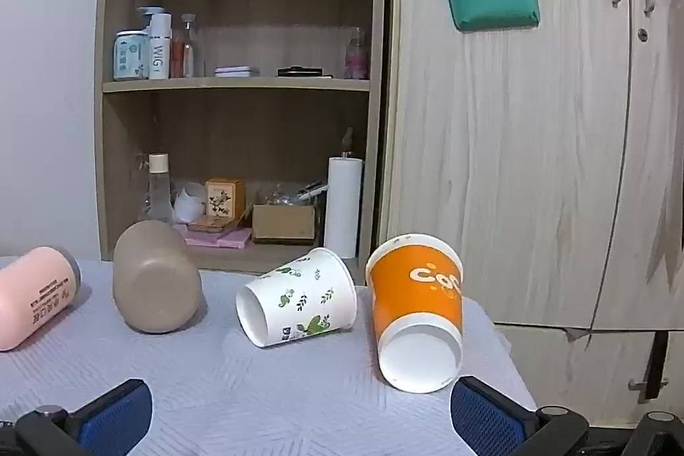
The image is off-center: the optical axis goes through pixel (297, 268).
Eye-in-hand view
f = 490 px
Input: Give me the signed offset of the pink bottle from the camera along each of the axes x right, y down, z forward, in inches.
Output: (-8.8, 0.7, 14.1)
